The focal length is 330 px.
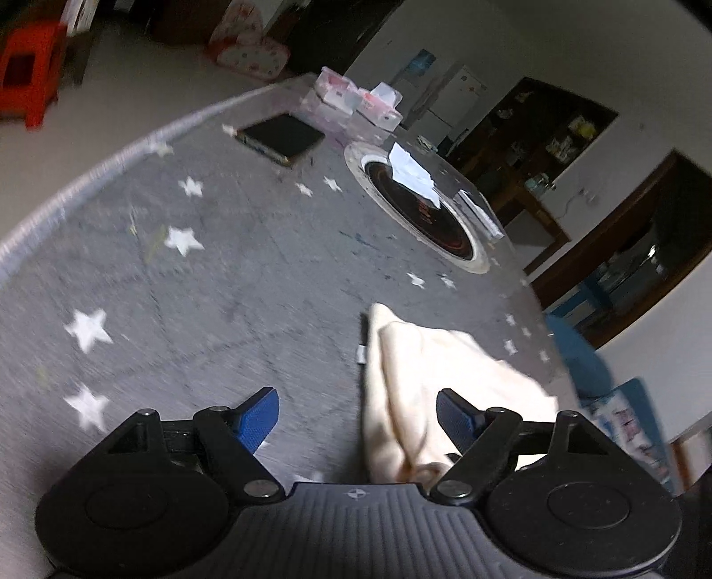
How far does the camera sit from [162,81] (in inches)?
63.89

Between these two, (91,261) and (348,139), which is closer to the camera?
(91,261)

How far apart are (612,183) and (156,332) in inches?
119.97

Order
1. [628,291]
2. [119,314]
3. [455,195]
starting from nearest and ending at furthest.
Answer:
1. [119,314]
2. [455,195]
3. [628,291]

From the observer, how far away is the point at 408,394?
0.665ft

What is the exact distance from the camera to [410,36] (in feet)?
10.902

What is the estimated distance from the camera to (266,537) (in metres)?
0.045

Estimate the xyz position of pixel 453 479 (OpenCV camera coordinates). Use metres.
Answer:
(0.021, 0.036, 0.063)

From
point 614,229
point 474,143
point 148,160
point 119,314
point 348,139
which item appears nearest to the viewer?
point 119,314

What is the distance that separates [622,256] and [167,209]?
415.5cm

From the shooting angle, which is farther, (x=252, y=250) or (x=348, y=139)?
(x=348, y=139)

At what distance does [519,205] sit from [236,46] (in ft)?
10.532

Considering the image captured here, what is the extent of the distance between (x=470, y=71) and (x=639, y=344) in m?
3.875

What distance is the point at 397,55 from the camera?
3.560 meters

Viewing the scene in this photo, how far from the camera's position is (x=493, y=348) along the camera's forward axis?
0.368 meters

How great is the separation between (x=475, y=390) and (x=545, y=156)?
3.702 m

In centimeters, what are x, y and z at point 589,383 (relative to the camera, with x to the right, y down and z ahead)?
(111.1, 33.5, 127.8)

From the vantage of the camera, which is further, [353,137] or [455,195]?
[455,195]

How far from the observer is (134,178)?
7.66 inches

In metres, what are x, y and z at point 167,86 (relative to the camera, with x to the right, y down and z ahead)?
(-1.337, -1.590, 1.624)

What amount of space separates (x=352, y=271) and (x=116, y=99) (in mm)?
2103

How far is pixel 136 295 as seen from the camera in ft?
0.500

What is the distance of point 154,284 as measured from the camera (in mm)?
163
